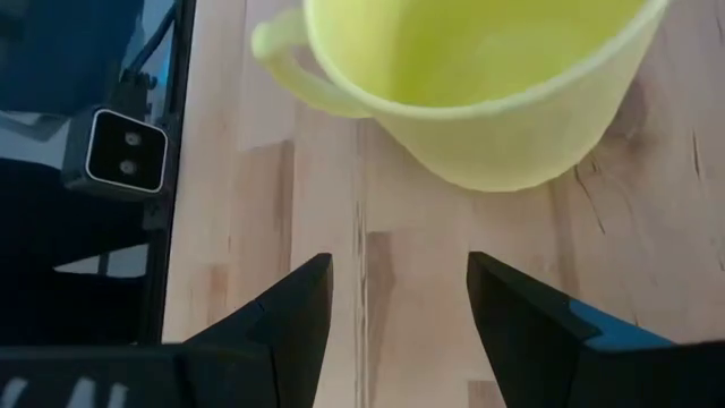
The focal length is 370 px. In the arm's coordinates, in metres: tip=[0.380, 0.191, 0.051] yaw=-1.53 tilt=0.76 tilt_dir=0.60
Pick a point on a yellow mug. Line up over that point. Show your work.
Yellow mug: pixel (492, 78)
Spot straight below the gripper: (453, 279)
Offset right in the picture: about 0.025 m
Offset up in the picture: about 0.088 m
Picture right, in the arm's axes = (cos(yaw), sin(yaw)) = (cos(-1.53), sin(-1.53)) = (0.041, -0.999)
Picture up, in the arm's axes = (-sin(yaw), cos(yaw)) = (0.999, 0.041)
Move = offset right * picture right + offset up * picture up = 0.025 * (0.041, -0.999) + 0.088 * (0.999, 0.041) = (0.089, -0.021) m
Goal = tip + move = (0.380, 0.191) + (0.089, -0.021) = (0.469, 0.170) m
Length of the move = sqrt(0.089^2 + (-0.021)^2) = 0.091 m
Lined up before moving (within 0.02 m)? 0.091 >= 0.02, so no
